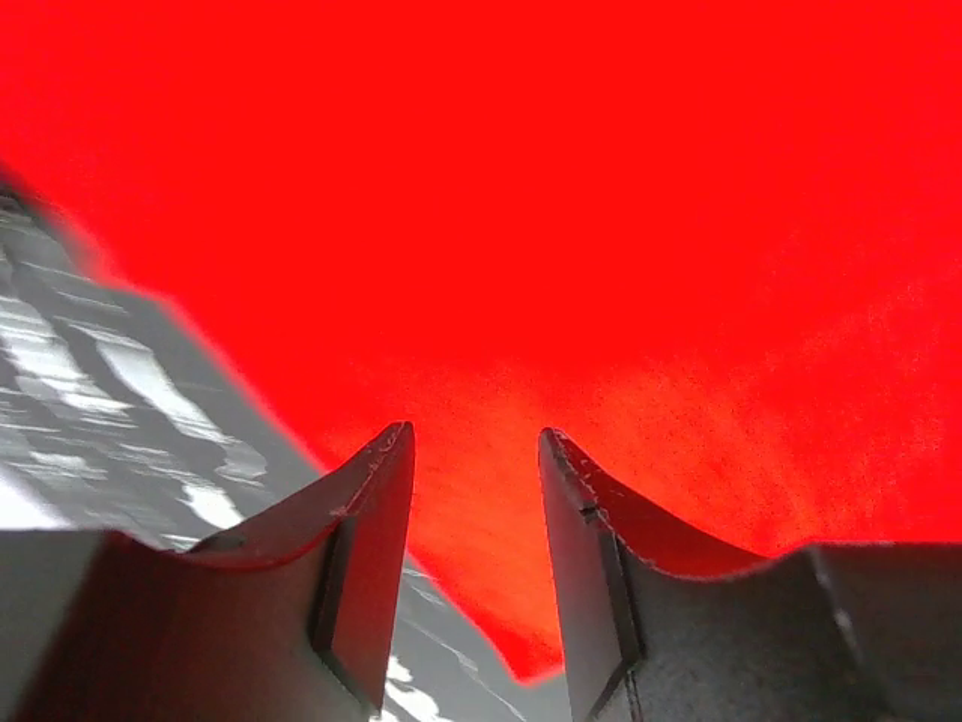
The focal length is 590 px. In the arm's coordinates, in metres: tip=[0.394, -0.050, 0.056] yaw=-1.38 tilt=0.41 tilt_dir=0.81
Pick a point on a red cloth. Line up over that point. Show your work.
Red cloth: pixel (656, 232)
Going straight down, the gripper lands at: (510, 362)
Error right in the picture ≈ 0.037 m
Error up in the picture ≈ 0.046 m
Picture right, in the arm's axes = (cos(yaw), sin(yaw)) = (cos(-1.38), sin(-1.38)) = (0.190, -0.982)
Picture up, in the arm's axes = (-sin(yaw), cos(yaw)) = (0.982, 0.190)
Move = error right · picture right + error up · picture up = 0.037 · (0.190, -0.982) + 0.046 · (0.982, 0.190) = (0.052, -0.028) m
Goal = tip + move = (0.394, -0.050) + (0.052, -0.028) = (0.446, -0.078) m
Distance to move = √(0.052² + (-0.028)²) = 0.059 m
Lined up before moving (within 0.02 m)? 0.059 ≥ 0.02, so no
